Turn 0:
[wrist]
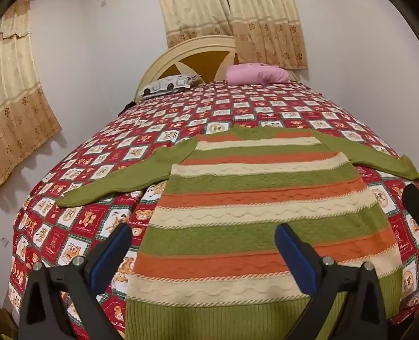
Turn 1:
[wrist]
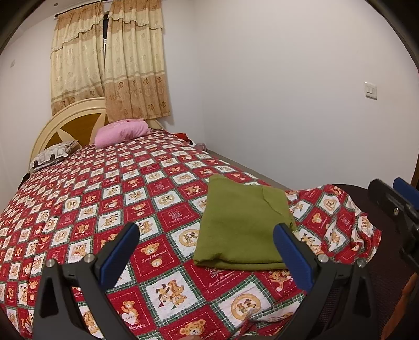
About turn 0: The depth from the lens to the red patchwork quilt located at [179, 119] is 2.4 ft.
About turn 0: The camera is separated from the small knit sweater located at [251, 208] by 0.8 ft.
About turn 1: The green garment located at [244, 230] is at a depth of 0.9 ft.
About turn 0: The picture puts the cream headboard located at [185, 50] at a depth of 5.0 ft.
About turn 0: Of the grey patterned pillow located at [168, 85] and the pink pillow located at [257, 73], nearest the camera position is the pink pillow.
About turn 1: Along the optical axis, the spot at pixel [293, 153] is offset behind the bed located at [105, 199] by 2.3 ft.
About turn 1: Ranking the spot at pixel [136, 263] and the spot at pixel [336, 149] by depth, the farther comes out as the spot at pixel [336, 149].
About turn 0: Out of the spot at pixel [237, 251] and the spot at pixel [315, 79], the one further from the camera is the spot at pixel [315, 79].
